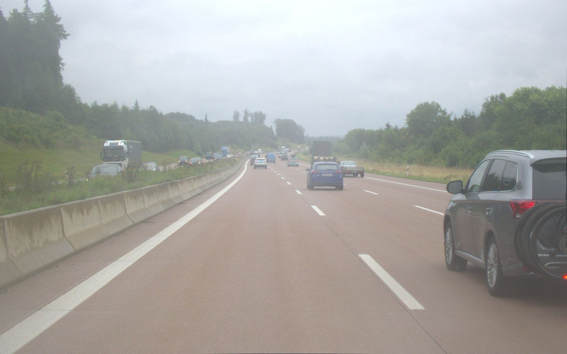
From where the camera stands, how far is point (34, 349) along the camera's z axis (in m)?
8.20

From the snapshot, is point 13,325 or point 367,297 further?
point 367,297

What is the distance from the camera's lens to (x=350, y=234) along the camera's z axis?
20.9 m

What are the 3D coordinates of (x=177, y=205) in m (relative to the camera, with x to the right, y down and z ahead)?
(-3.22, 0.98, 31.35)

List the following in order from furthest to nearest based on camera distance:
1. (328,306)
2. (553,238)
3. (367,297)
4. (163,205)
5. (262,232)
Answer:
(163,205)
(262,232)
(367,297)
(328,306)
(553,238)

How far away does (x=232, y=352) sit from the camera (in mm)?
7994

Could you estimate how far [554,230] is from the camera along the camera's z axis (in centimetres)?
894

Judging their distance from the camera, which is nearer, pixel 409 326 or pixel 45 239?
pixel 409 326

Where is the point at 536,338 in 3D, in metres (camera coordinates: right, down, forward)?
(2.22, 1.43, 8.82)

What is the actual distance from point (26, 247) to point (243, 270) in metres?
2.96

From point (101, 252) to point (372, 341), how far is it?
28.6 feet

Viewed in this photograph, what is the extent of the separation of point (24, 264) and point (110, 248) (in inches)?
181

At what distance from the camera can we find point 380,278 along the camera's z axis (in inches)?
521

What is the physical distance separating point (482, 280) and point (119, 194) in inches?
435

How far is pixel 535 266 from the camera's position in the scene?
9.76m

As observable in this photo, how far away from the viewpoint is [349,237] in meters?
19.9

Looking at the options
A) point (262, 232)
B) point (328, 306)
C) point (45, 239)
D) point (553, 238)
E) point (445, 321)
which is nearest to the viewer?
point (553, 238)

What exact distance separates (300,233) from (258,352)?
13.0 meters

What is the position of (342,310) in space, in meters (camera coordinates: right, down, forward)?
(0.62, 1.40, 10.46)

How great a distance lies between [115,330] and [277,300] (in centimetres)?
242

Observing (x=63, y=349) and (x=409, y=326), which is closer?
(x=63, y=349)

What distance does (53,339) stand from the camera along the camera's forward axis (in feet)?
28.2

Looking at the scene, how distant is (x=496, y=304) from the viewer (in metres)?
10.9
